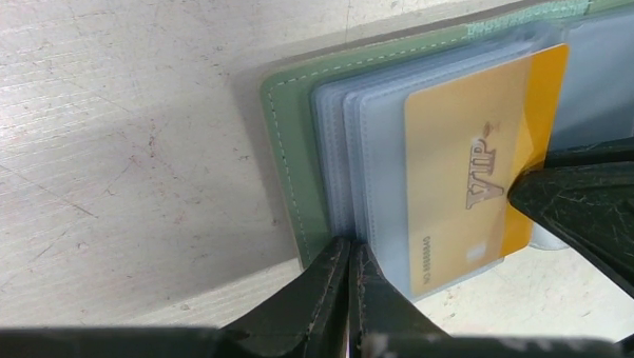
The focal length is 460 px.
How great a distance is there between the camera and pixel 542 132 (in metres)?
0.143

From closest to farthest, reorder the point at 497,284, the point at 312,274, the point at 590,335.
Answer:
1. the point at 312,274
2. the point at 497,284
3. the point at 590,335

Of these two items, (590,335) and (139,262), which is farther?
(590,335)

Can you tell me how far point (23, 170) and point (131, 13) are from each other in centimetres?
4.4

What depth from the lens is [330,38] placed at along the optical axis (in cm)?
12.0

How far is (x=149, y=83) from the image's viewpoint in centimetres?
11.1

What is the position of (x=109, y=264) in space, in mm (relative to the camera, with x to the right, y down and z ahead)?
(-57, 24, 131)

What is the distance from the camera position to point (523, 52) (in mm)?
125

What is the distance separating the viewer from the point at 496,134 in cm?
13.6

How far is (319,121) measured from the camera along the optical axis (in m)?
0.123

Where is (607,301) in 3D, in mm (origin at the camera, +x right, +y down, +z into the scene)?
(177, 75, 257)

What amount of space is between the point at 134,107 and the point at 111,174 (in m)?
0.019

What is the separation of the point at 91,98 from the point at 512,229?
0.466ft

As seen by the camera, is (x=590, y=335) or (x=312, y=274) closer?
(x=312, y=274)

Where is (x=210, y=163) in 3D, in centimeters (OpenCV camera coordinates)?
(-2.8, -0.4, 12.6)

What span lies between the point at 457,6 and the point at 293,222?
3.11 inches

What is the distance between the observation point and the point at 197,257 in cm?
14.0

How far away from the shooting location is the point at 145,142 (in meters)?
0.118

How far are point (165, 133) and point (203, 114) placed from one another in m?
0.010

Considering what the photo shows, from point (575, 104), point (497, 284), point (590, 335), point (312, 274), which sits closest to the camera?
point (312, 274)

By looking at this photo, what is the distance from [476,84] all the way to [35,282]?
0.425ft

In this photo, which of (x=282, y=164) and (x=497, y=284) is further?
(x=497, y=284)

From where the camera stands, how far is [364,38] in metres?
0.123
